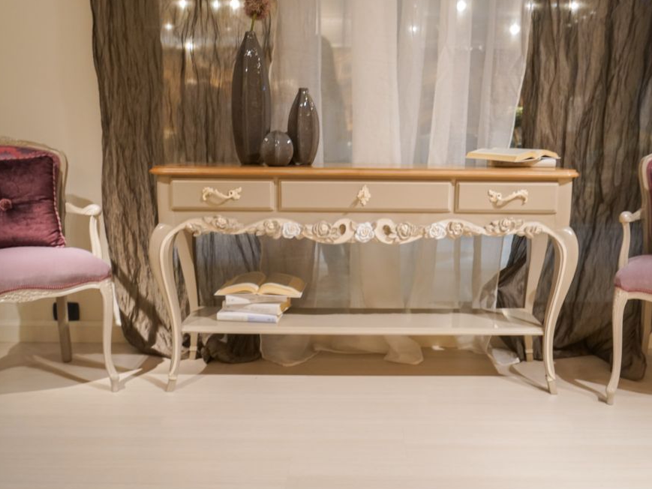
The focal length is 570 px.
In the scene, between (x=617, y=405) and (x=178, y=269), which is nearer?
(x=617, y=405)

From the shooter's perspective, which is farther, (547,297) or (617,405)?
(547,297)

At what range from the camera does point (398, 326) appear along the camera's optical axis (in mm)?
2216

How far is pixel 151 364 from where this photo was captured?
2551mm

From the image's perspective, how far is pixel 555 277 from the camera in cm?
215

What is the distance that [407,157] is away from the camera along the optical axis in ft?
8.19

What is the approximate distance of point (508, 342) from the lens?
104 inches

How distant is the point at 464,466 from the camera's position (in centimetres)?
172

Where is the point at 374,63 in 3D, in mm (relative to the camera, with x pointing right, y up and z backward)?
(201, 755, -2363)

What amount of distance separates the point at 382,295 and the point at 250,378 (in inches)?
26.5

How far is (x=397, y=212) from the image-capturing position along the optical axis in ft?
6.86

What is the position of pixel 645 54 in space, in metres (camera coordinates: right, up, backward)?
(1.35, 0.80, -2.33)

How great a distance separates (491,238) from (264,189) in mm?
1062

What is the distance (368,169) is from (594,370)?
52.4 inches

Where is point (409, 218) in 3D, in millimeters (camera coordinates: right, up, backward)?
(307, 95, -2088)

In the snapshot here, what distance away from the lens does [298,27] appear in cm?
239

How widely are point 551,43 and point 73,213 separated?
2.21 metres

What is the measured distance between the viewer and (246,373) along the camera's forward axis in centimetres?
244

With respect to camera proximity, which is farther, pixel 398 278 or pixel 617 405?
pixel 398 278

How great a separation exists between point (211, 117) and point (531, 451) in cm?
178

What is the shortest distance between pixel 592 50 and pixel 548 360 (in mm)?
1301
